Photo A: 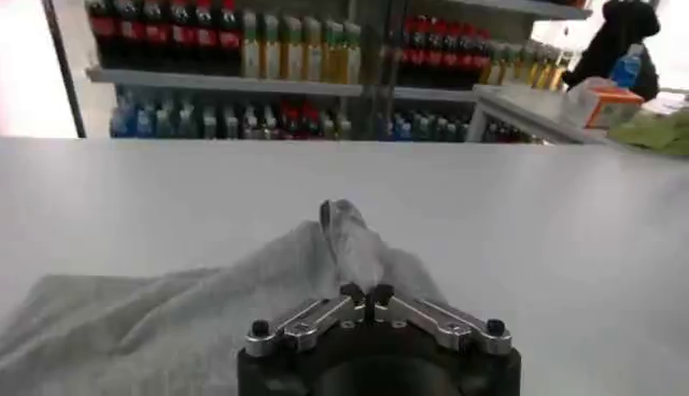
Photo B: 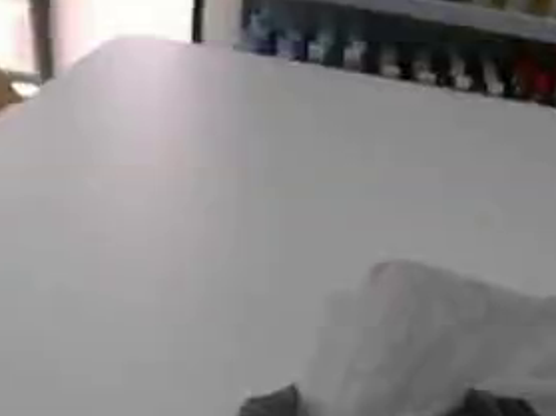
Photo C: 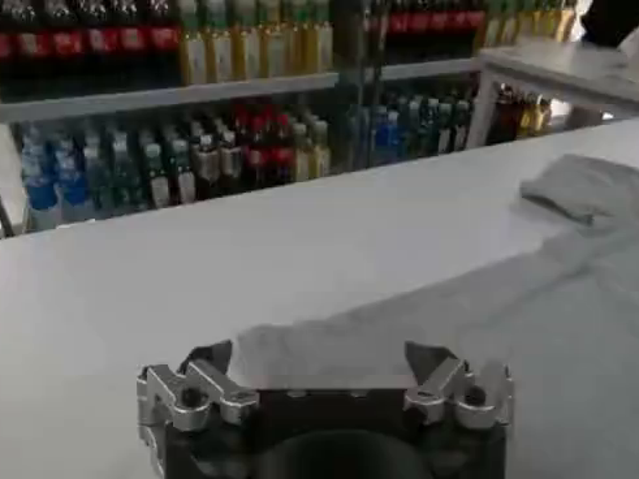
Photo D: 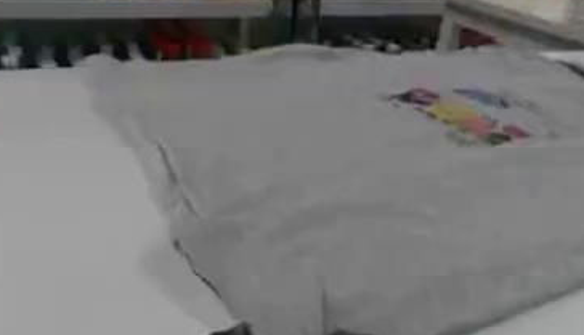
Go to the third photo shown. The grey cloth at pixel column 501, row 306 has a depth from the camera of 33 cm.
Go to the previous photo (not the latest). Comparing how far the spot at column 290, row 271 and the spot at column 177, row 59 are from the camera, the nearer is the spot at column 290, row 271.
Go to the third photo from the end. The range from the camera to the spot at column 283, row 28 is 132 cm.
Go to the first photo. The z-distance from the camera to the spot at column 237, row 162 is 50 cm.
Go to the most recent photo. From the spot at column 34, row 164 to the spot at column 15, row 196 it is 4 cm.
